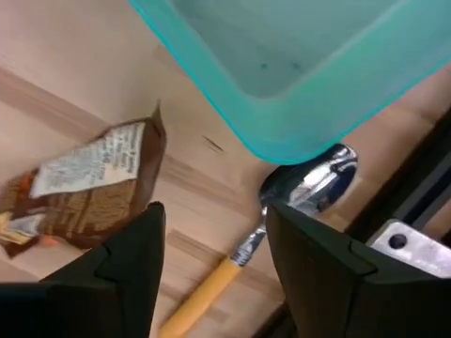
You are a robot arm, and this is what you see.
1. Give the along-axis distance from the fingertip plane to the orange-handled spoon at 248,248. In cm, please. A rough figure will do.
7 cm
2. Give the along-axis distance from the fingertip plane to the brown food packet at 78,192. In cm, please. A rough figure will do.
4 cm
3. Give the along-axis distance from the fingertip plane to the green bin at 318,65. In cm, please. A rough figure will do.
7 cm
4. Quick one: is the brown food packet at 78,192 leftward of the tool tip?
yes
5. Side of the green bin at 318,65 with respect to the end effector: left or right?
right
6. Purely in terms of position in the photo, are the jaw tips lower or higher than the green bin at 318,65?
lower
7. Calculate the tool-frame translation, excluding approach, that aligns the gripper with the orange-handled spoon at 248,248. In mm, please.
right: 24 mm; down: 61 mm
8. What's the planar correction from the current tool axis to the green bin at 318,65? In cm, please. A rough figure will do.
right: 5 cm; up: 5 cm
